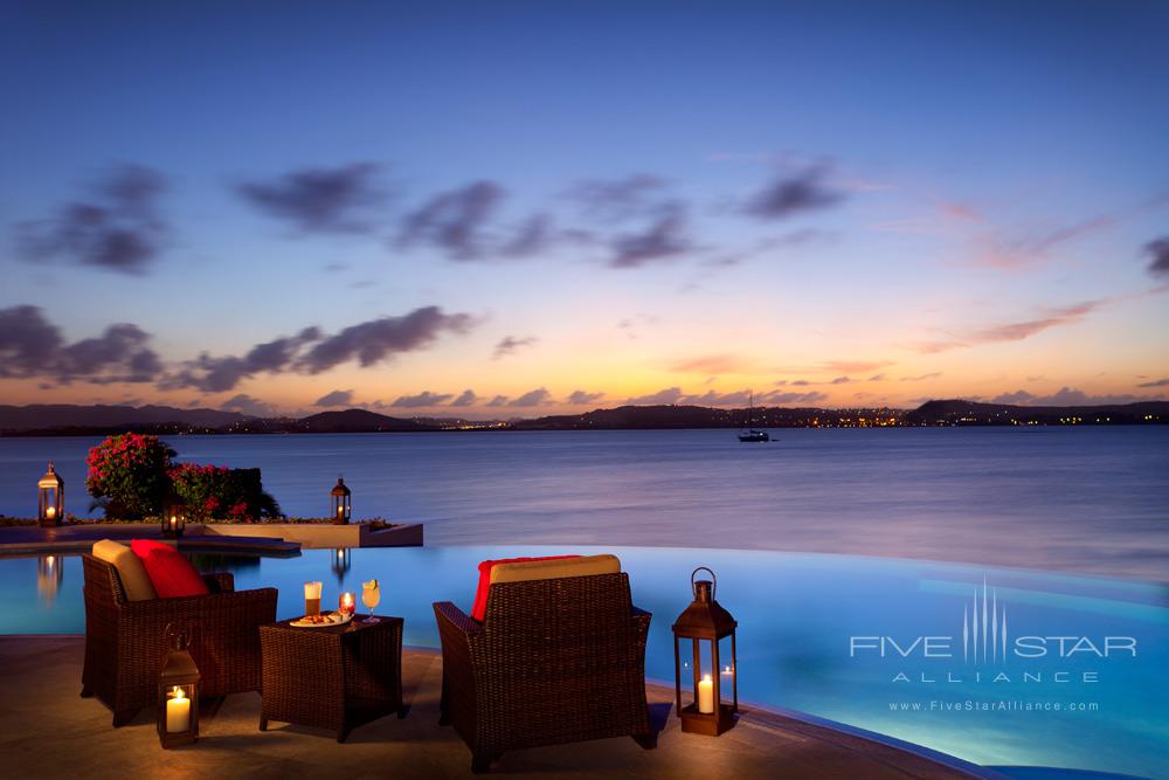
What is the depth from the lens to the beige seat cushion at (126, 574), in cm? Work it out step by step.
Opposite edges: (101, 539), (150, 600)
Real span across the line of sight ≈ 32.8 cm
Apparent span = sqrt((150 - 101)^2 + (600 - 539)^2) = 78 px
Focal length ≈ 950 px
Depth = focal length * real span / apparent span = 950 * 32.8 / 78 = 399.5 cm
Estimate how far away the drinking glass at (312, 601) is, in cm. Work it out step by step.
Opposite edges: (312, 581), (312, 617)
Real span across the line of sight ≈ 15.2 cm
Apparent span = 617 - 581 = 36 px
Depth = focal length * real span / apparent span = 950 * 15.2 / 36 = 401.1 cm
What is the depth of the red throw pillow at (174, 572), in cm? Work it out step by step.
Opposite edges: (130, 541), (208, 592)
Real span across the line of sight ≈ 40.4 cm
Apparent span = sqrt((208 - 130)^2 + (592 - 541)^2) = 93 px
Depth = focal length * real span / apparent span = 950 * 40.4 / 93 = 412.7 cm
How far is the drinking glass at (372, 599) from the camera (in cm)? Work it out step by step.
Opposite edges: (369, 580), (372, 615)
Real span across the line of sight ≈ 15.1 cm
Apparent span = sqrt((372 - 369)^2 + (615 - 580)^2) = 35 px
Depth = focal length * real span / apparent span = 950 * 15.1 / 35 = 409.9 cm
